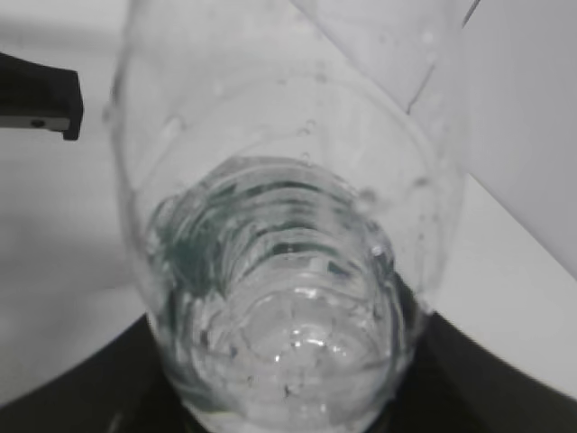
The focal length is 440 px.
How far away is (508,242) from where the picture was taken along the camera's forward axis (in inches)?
17.26

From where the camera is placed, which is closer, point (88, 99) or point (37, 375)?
point (37, 375)

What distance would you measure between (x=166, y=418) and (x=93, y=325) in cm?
16.8

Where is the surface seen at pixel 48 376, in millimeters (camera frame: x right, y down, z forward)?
(-111, 81, 204)

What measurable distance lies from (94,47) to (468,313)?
43.0cm

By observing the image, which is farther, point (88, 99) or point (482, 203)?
point (482, 203)

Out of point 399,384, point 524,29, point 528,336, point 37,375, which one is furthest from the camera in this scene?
point 524,29

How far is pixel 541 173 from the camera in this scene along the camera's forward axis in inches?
17.91

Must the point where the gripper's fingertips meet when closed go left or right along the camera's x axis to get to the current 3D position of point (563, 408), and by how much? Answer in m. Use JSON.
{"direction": "right", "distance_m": 0.038}

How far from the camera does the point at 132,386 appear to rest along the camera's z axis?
0.07 m

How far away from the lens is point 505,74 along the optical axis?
0.48 metres

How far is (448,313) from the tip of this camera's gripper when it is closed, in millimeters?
245

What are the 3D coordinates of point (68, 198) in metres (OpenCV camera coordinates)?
(-0.145, -0.001, 0.290)

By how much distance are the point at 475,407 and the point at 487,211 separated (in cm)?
44.9

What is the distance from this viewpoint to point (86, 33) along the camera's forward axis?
472 millimetres

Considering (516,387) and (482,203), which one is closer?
(516,387)

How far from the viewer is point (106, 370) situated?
7.3 centimetres

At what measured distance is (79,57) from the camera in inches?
16.96

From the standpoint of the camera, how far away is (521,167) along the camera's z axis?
1.548ft

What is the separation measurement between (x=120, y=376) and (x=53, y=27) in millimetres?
490

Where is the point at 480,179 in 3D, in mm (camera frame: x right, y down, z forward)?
(220, -23, 513)

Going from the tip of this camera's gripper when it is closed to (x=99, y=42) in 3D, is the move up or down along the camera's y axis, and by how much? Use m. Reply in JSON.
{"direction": "up", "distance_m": 0.190}

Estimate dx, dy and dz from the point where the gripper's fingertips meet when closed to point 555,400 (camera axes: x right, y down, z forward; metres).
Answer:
(0.038, 0.003, -0.059)

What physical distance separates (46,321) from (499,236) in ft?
1.29

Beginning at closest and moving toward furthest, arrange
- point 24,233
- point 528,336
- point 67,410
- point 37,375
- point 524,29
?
point 67,410 < point 37,375 < point 24,233 < point 528,336 < point 524,29

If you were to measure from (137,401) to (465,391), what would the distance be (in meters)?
0.05

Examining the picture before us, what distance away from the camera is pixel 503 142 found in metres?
0.49
